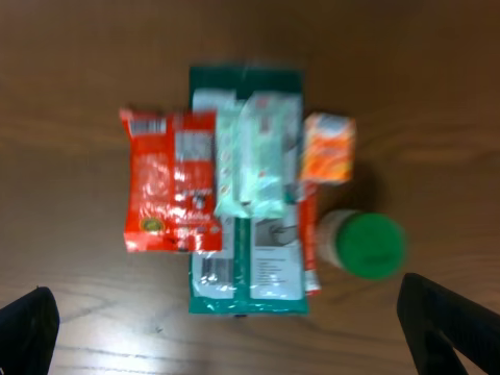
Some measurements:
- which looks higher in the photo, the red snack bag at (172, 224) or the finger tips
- In the photo, the red snack bag at (172, 224) appears higher than the finger tips.
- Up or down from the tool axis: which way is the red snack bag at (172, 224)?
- It's down in the gripper's frame.
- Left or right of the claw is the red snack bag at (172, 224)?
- Left, judging by the image.
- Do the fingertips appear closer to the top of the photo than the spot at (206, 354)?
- Yes.
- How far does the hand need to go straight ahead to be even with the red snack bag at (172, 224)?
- 25.9 cm or so.
